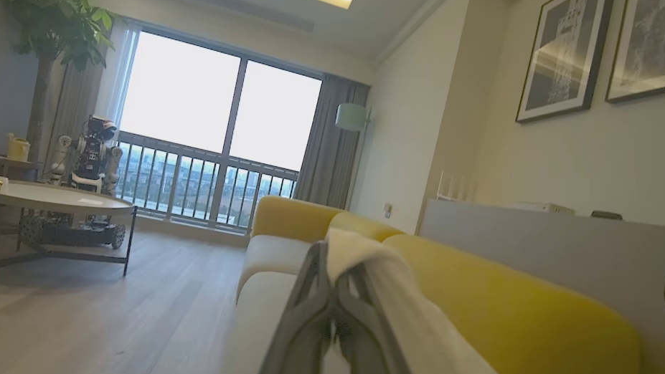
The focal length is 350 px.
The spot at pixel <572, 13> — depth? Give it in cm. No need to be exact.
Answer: 168 centimeters
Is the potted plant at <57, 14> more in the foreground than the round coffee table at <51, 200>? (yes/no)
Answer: no
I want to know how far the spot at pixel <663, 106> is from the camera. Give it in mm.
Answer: 1181 millimeters
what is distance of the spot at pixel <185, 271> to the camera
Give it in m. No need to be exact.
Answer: 2.38 meters
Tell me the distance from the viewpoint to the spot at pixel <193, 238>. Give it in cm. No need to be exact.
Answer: 337 centimeters
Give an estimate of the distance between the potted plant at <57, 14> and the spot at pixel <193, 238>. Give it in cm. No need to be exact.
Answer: 207 centimeters
